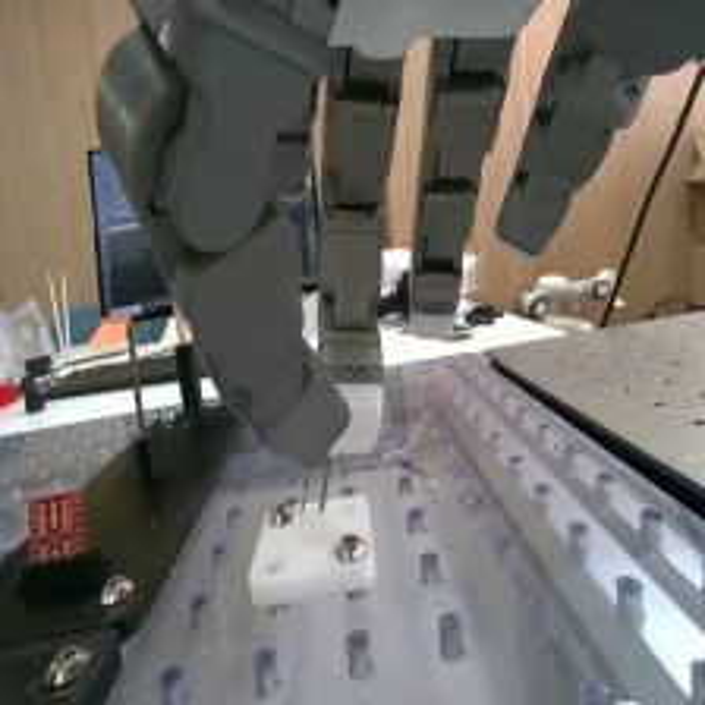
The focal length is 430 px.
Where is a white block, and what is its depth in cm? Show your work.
Pixel: (291, 571)
Opposite edges: (256, 544), (370, 520)
Size in the image = √((370 - 256)² + (544 - 520)²) = 116 px
Real size ≈ 3.9 cm
Depth = focal length × real size / size in the image = 430 × 3.9 / 116 = 14.5 cm
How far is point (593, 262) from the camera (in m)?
2.758
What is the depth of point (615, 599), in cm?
11.3
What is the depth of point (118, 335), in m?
0.977
